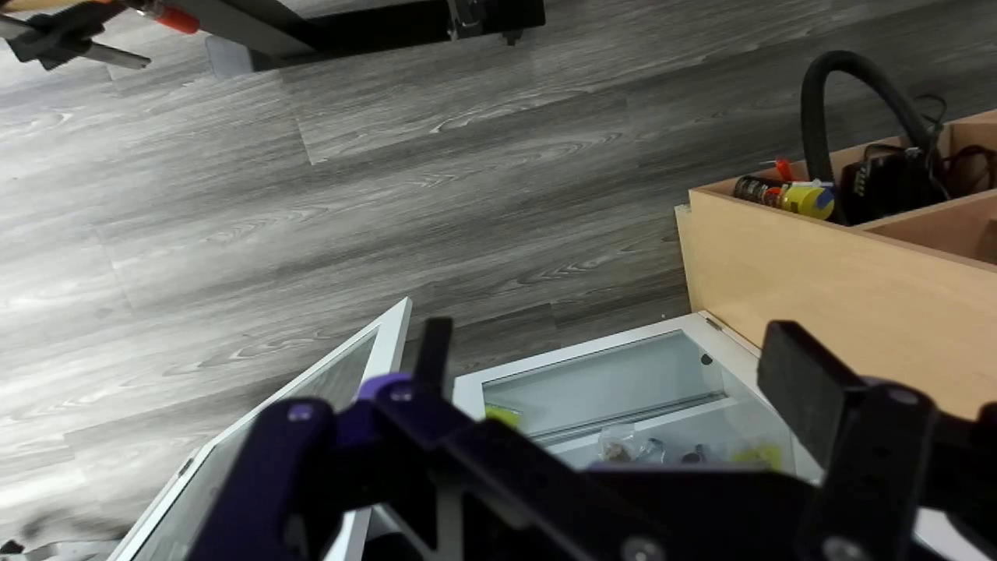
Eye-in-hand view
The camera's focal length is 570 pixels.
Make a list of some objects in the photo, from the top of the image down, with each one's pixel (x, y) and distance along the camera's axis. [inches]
- black vacuum hose: [816, 149], 42.7 in
- yellow-green object: [807, 199], 40.4 in
- wooden box: [909, 298], 27.1 in
- white glass-door cabinet: [680, 391], 53.3 in
- clear plastic bag: [616, 443], 40.6 in
- clear plastic bag: [653, 449], 40.6 in
- yellow-green object: [769, 455], 42.2 in

